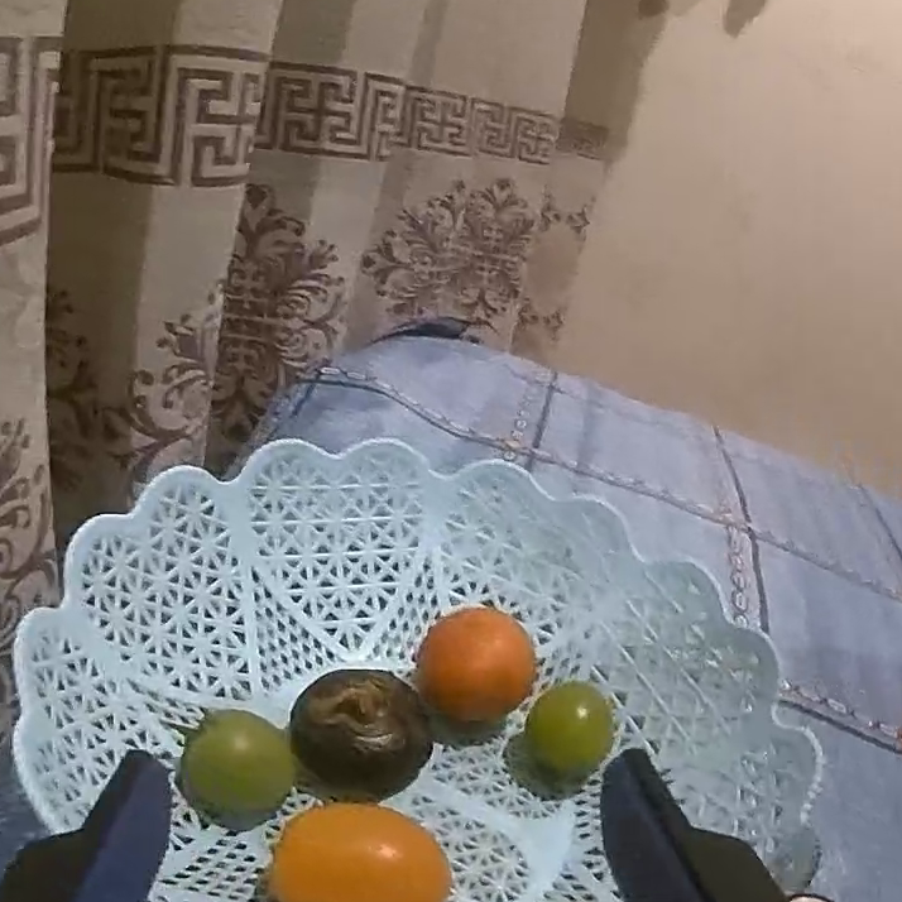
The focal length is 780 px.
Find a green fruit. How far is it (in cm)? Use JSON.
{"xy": [236, 767], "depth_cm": 19.8}
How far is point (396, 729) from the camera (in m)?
0.220
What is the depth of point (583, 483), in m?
0.394
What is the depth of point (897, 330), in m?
0.934
